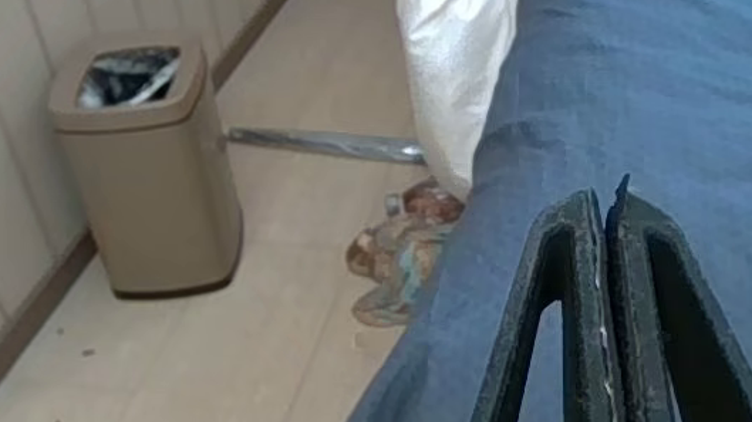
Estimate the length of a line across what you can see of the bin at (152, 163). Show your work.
Actual size ≈ 30.5 cm
Edges: (109, 35), (196, 293)
Apparent size = √((196 − 109)² + (293 − 35)²) = 272 px
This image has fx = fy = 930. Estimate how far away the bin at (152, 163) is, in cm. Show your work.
Depth = focal length × actual size ÷ apparent size = 930 × 30.5 ÷ 272 = 104.3 cm
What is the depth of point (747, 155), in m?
0.432
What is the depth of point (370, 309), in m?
1.030
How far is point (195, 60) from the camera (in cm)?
101.3
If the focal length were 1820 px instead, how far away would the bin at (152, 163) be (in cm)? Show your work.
Depth = focal length × actual size ÷ apparent size = 1820 × 30.5 ÷ 272 = 204.1 cm
